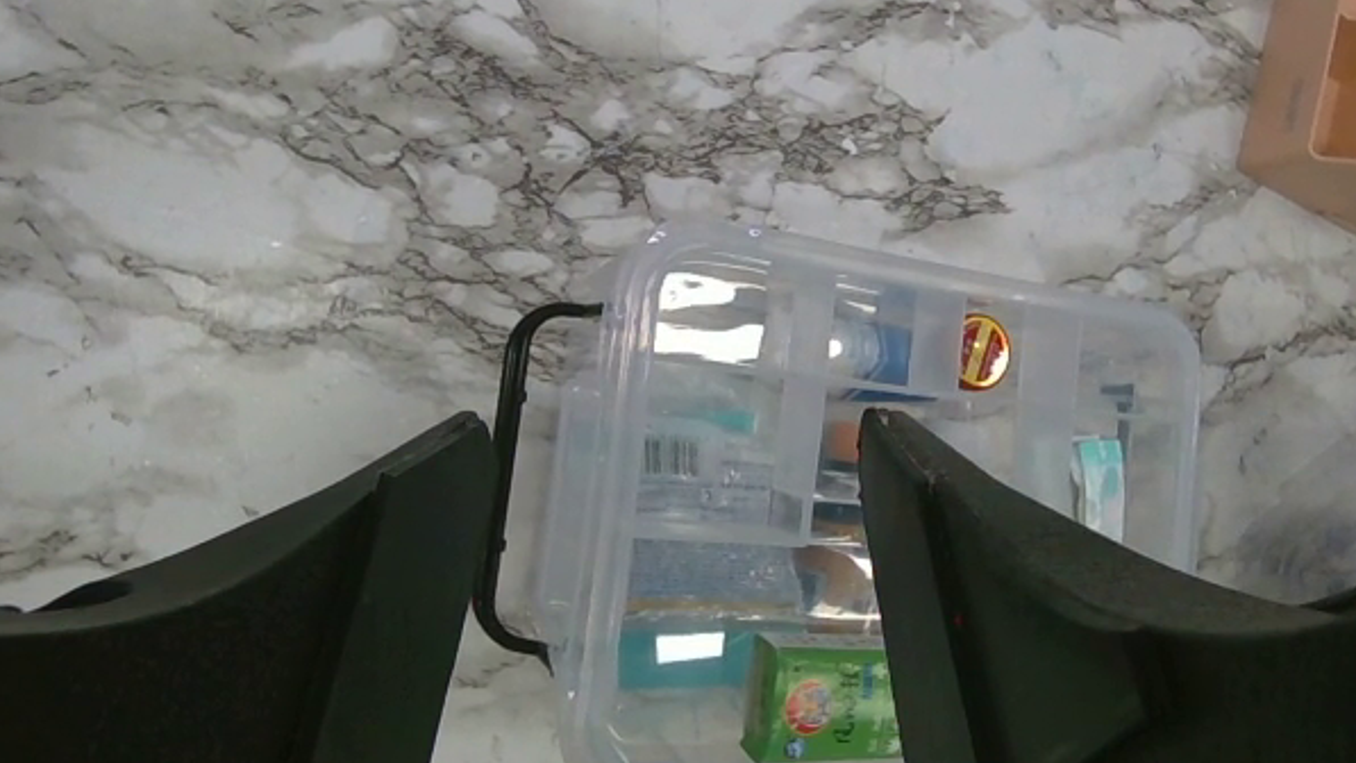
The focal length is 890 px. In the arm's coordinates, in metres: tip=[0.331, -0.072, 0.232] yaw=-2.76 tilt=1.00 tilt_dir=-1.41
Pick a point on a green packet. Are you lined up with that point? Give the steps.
Green packet: at (823, 705)
Going straight down, the gripper lands at: (514, 410)
Gap right in the image ≈ 0.074 m
Gap up in the image ≈ -0.082 m
Image right, in the arm's axes = (cos(yaw), sin(yaw)) = (cos(-2.76), sin(-2.76)) = (-0.928, -0.372)
Image up, in the arm's axes = (-sin(yaw), cos(yaw)) = (0.372, -0.928)
Move = gap right × image right + gap up × image up = 0.074 × (-0.928, -0.372) + (-0.082) × (0.372, -0.928) = (-0.099, 0.049) m
Goal = tip + move = (0.331, -0.072) + (-0.099, 0.049) = (0.232, -0.023) m
Distance to move = √((-0.099)² + 0.049²) = 0.110 m
Lined up (within 0.02 m)? 0.110 ≥ 0.02, so no
